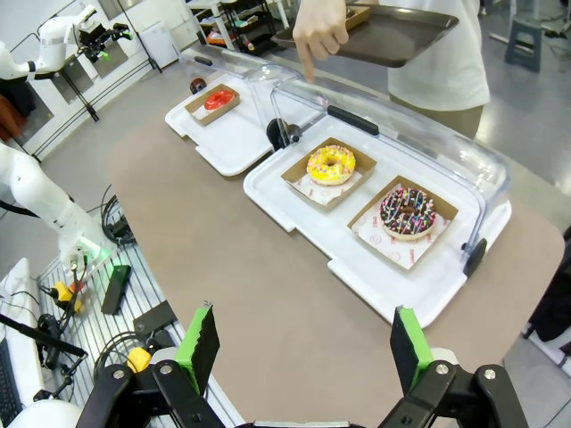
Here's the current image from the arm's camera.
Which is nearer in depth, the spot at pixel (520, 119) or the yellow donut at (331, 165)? That would be the yellow donut at (331, 165).
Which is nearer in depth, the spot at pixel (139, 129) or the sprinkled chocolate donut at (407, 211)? That would be the sprinkled chocolate donut at (407, 211).
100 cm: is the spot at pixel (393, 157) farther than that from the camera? No.
